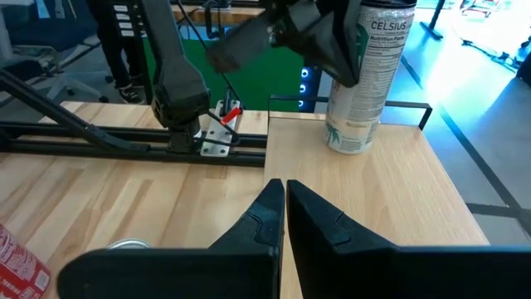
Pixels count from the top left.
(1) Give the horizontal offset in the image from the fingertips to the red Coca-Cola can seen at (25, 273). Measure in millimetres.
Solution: Looks like 273 millimetres to the left.
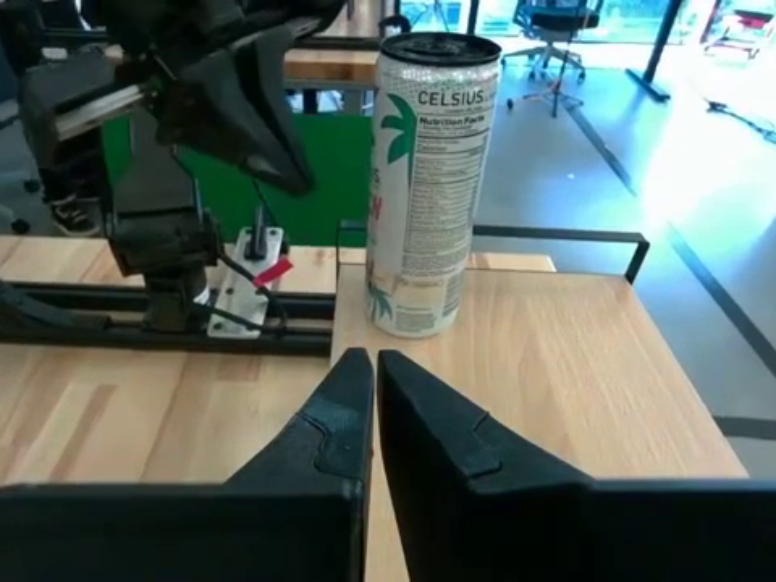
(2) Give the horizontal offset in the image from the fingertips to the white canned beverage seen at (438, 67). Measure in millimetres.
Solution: Looks like 34 millimetres to the right.
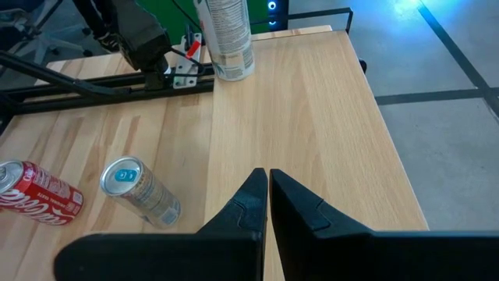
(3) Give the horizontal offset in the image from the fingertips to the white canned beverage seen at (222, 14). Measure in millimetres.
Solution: Looks like 38 millimetres to the left.
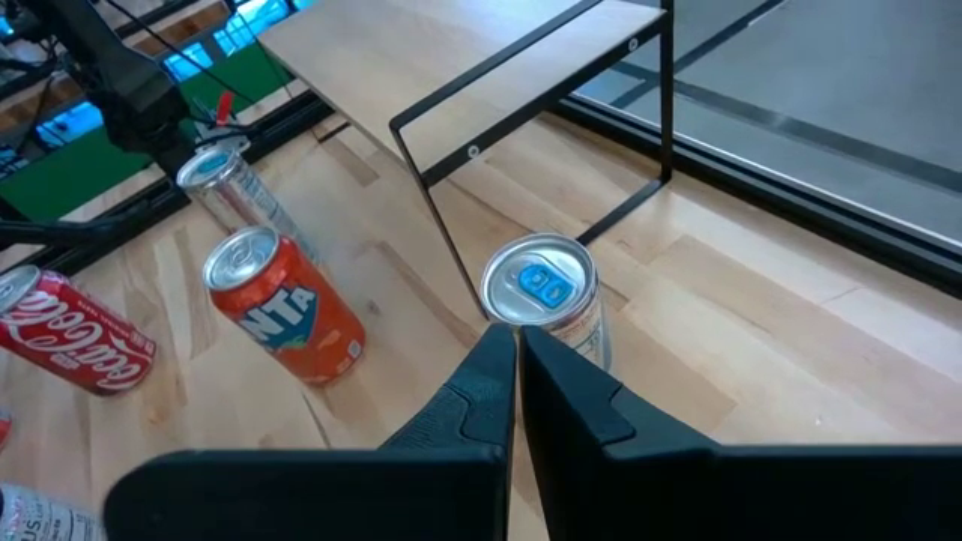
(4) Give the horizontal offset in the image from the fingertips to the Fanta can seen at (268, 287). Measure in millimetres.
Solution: Looks like 142 millimetres to the left.
